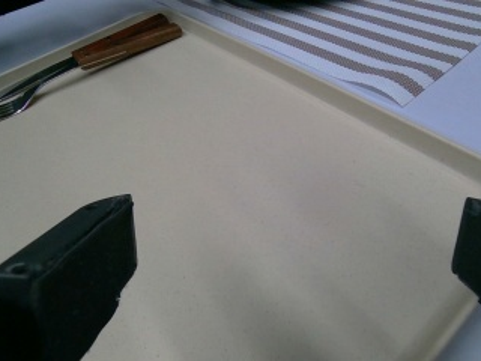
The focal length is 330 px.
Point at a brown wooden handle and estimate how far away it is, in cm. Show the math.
Location: (154, 32)
Endpoints: (78, 61), (172, 24)
Span in pixels = sqrt((172 - 78)^2 + (61 - 24)^2) = 101 px
Real span ≈ 9.2 cm
Depth = focal length * real span / span in pixels = 330 * 9.2 / 101 = 30.1 cm
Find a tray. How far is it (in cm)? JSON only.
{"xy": [299, 193], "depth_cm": 17.5}
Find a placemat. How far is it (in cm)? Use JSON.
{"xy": [384, 45], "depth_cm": 25.8}
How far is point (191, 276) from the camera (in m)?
0.156
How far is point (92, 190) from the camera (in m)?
0.202
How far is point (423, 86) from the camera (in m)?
0.219
